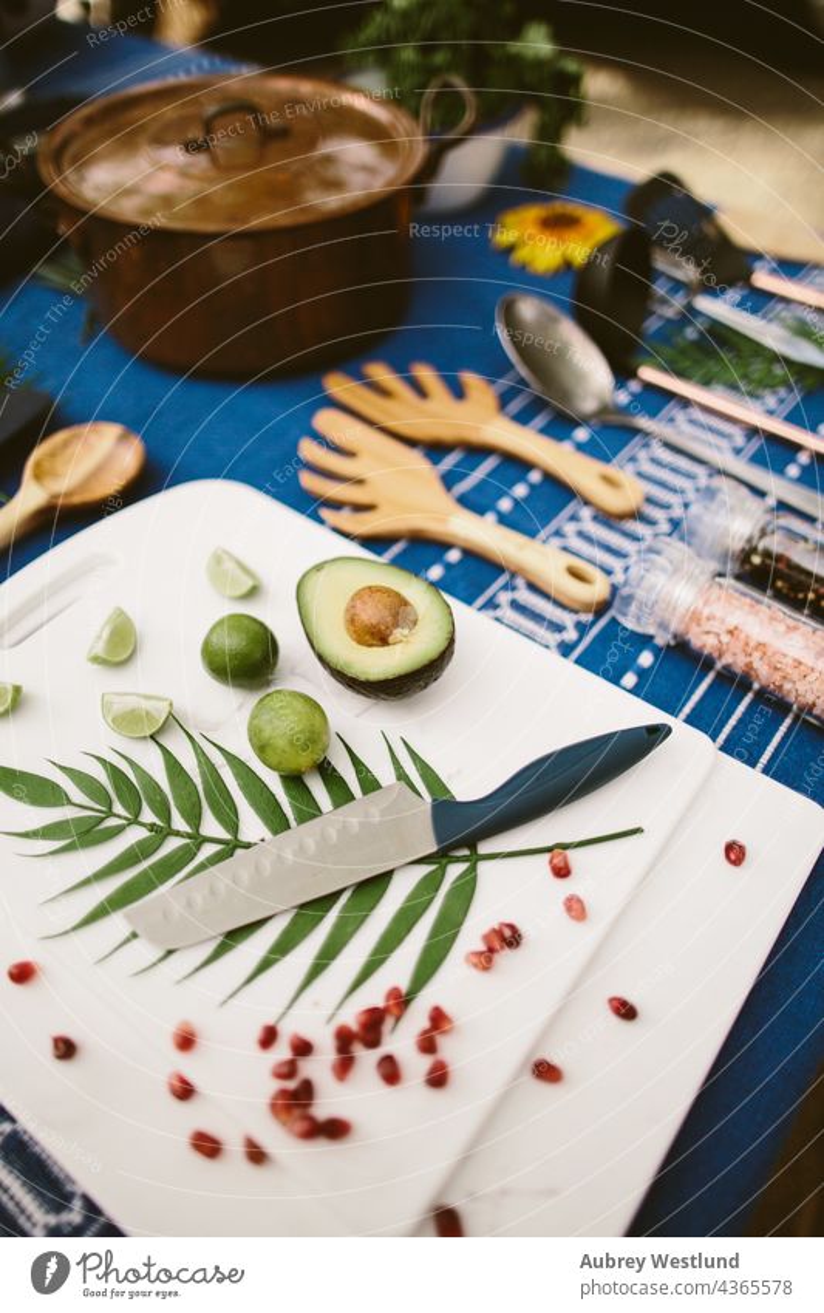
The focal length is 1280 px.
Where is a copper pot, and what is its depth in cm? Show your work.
Pixel: (243, 217)
Edge pixels: (61, 220), (410, 208)
Span in the image = √((410 - 61)² + (220 - 208)²) = 349 px
Actual span ≈ 23.0 cm
Depth = focal length × actual span / span in the image = 1280 × 23.0 / 349 = 84.4 cm
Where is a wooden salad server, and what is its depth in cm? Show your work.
Pixel: (478, 429)
Edge pixels: (330, 373), (642, 497)
Span in the image = √((642 - 330)² + (497 - 373)²) = 336 px
Actual span ≈ 23.1 cm
Depth = focal length × actual span / span in the image = 1280 × 23.1 / 336 = 88.0 cm
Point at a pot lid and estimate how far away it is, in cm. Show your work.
Pixel: (232, 152)
Edge pixels: (40, 161), (424, 146)
Span in the image = √((424 - 40)² + (161 - 146)²) = 384 px
Actual span ≈ 25.4 cm
Depth = focal length × actual span / span in the image = 1280 × 25.4 / 384 = 84.7 cm
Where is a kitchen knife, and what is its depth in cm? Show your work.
Pixel: (376, 840)
Edge pixels: (130, 924), (668, 733)
Span in the image = √((668 - 130)² + (924 - 733)²) = 571 px
Actual span ≈ 28.6 cm
Depth = focal length × actual span / span in the image = 1280 × 28.6 / 571 = 64.1 cm
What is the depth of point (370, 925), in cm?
62.8
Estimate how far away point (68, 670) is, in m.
0.713
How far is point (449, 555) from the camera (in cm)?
81.9
